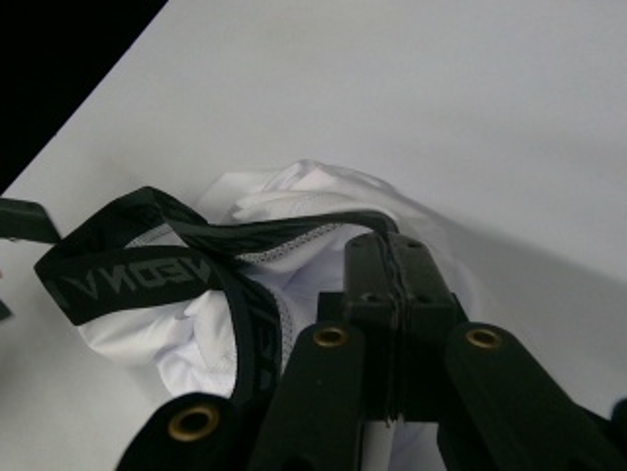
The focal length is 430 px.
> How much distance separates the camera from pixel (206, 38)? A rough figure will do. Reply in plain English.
42 cm, roughly.
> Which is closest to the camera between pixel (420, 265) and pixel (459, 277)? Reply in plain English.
Pixel (420, 265) sits closer.
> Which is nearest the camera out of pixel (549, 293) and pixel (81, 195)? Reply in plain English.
It looks like pixel (549, 293) is nearer.
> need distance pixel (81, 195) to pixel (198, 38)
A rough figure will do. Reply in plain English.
That's roughly 19 cm.
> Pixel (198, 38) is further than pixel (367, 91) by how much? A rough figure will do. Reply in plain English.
Approximately 14 cm.
